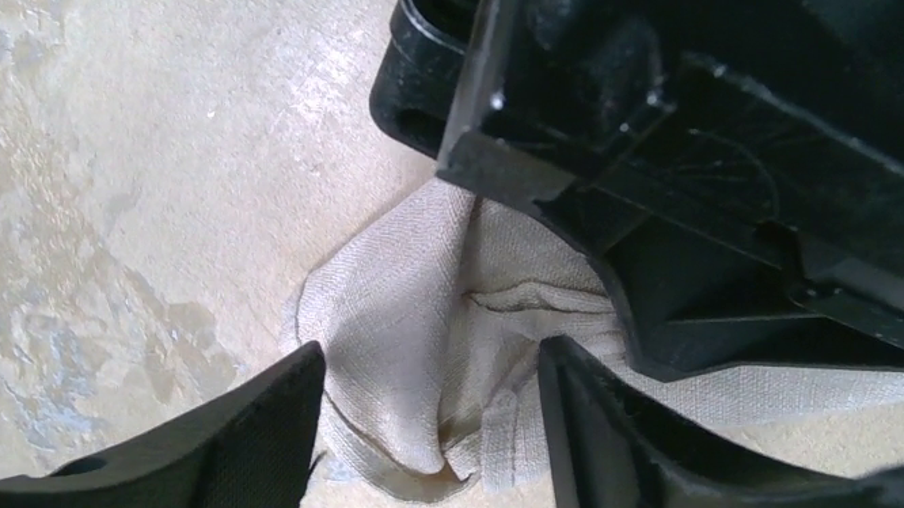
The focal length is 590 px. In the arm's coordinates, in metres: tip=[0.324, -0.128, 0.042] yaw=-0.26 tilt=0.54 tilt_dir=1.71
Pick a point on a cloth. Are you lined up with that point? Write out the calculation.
Cloth: pixel (432, 302)
Going straight down, the gripper lands at: (444, 343)
Gap right in the picture ≈ -0.003 m
Gap up in the picture ≈ 0.011 m
Picture right, in the arm's axes = (cos(yaw), sin(yaw)) = (cos(-0.26), sin(-0.26)) = (0.966, -0.257)
Picture up, in the arm's axes = (-sin(yaw), cos(yaw)) = (0.257, 0.966)
Move = gap right × picture right + gap up × picture up = -0.003 × (0.966, -0.257) + 0.011 × (0.257, 0.966) = (0.000, 0.011) m
Goal = tip + move = (0.324, -0.128) + (0.000, 0.011) = (0.324, -0.117) m
Distance to move = √(0.000² + 0.011²) = 0.011 m
Lined up (within 0.02 m)? 0.011 < 0.02, so yes
